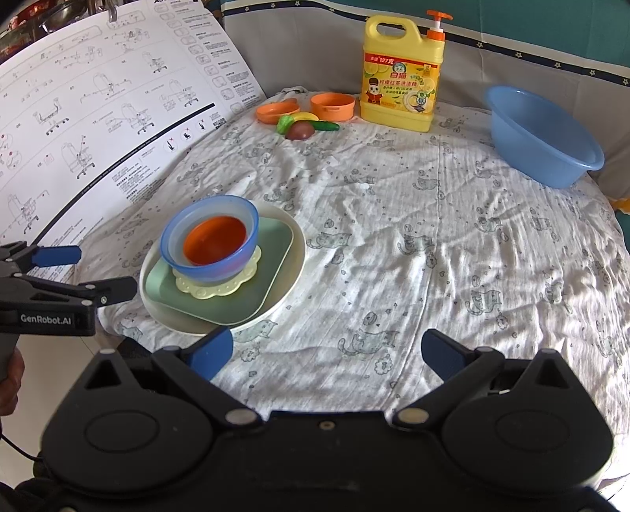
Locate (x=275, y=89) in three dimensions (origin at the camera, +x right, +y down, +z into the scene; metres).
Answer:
(-0.144, -0.492, 0.734)

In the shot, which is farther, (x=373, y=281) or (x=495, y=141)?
(x=495, y=141)

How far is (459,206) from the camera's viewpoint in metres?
0.377

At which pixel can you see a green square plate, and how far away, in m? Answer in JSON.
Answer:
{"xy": [270, 271], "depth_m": 0.285}

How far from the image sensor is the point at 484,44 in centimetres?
44.1

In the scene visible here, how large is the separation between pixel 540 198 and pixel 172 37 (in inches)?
35.17

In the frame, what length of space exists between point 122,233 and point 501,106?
2.461 ft

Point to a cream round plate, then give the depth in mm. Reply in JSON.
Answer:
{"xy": [298, 251], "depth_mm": 295}

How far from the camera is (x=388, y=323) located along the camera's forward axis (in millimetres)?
266

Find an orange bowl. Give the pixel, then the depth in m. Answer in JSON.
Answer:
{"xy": [215, 243], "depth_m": 0.281}

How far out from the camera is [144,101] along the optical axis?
459 millimetres

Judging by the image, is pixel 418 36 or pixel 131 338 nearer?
pixel 131 338

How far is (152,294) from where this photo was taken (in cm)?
26.8

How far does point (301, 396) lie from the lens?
217mm

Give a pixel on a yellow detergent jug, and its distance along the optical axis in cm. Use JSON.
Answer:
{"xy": [402, 74], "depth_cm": 44.6}

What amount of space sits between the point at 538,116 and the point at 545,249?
38.9cm

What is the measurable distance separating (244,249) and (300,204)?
5.17 inches

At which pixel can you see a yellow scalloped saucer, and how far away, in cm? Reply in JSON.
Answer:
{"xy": [213, 290], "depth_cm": 27.0}

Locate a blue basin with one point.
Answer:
(543, 137)

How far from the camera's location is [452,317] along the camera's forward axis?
26.6 centimetres

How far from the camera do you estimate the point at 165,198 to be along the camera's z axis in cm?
41.0

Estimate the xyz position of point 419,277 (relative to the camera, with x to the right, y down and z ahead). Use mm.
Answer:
(98, 18, 297)

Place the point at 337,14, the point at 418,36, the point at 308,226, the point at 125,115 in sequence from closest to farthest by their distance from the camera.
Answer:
the point at 308,226
the point at 418,36
the point at 125,115
the point at 337,14
